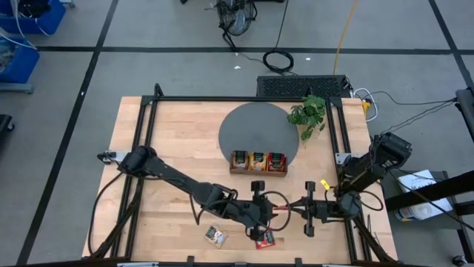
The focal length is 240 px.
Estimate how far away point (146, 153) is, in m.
0.699
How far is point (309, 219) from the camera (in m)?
0.783
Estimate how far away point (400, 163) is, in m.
0.665
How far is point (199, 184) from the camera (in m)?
0.656
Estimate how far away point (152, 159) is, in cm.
64.9
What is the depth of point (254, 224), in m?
0.724
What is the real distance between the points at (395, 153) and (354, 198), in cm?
17.6
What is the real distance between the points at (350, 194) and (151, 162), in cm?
60.2
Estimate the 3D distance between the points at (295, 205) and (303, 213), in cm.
3.5
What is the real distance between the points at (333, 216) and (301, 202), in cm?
11.5
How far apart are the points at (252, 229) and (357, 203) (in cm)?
32.6
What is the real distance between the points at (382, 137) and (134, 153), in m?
0.719
